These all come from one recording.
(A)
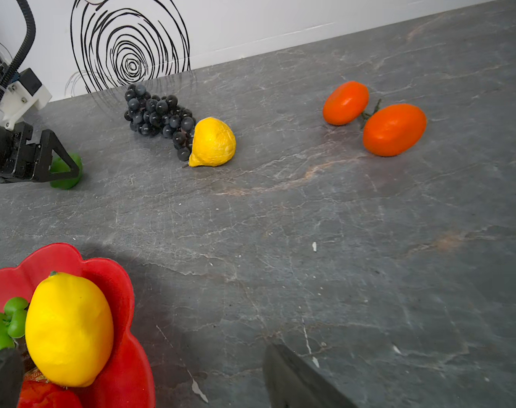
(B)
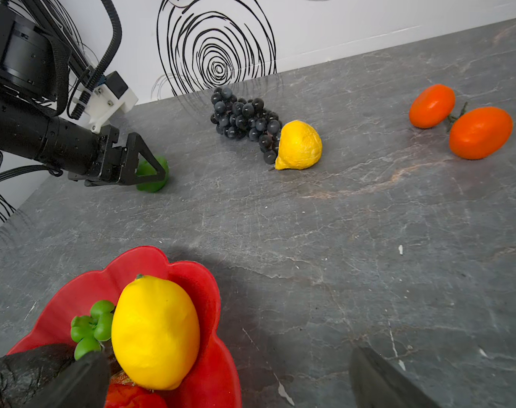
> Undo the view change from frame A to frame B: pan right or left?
right
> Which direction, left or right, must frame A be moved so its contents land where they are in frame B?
right
